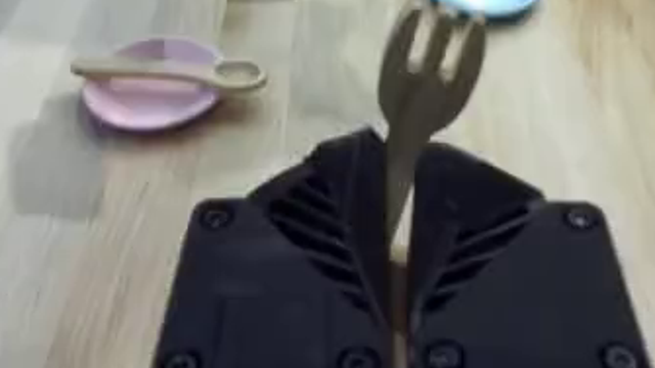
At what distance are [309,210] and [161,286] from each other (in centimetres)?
19.5

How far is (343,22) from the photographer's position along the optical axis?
45.9 cm

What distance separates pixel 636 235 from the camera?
33.8 cm

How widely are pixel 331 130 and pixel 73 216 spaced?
13.6 centimetres

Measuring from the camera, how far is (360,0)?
0.47 metres

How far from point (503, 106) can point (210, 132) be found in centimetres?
16.5

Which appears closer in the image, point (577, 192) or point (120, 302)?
point (120, 302)

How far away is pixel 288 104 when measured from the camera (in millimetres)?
409

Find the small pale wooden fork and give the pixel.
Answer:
(425, 87)

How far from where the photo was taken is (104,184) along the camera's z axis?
37.4 centimetres

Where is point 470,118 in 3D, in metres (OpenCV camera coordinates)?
(0.080, -0.037, 0.396)

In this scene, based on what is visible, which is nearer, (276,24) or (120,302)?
(120,302)

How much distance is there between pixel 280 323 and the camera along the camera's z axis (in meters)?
0.12

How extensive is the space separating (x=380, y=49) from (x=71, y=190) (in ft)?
0.64

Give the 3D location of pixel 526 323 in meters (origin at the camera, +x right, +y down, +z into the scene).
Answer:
(0.033, 0.023, 0.118)

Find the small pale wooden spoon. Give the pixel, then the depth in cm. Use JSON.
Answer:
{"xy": [165, 71], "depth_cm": 40.5}

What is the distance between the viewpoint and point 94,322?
322 mm

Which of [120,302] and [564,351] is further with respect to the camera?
[120,302]

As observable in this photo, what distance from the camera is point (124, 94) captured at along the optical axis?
1.344 ft

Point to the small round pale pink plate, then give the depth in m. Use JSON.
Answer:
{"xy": [130, 102], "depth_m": 0.406}
